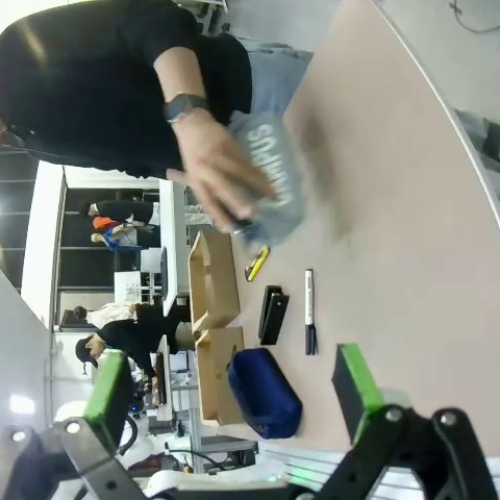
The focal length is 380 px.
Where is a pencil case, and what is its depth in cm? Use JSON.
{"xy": [265, 391], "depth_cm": 67.0}
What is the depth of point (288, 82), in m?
0.731
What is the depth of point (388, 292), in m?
0.404
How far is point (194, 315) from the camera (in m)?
1.088
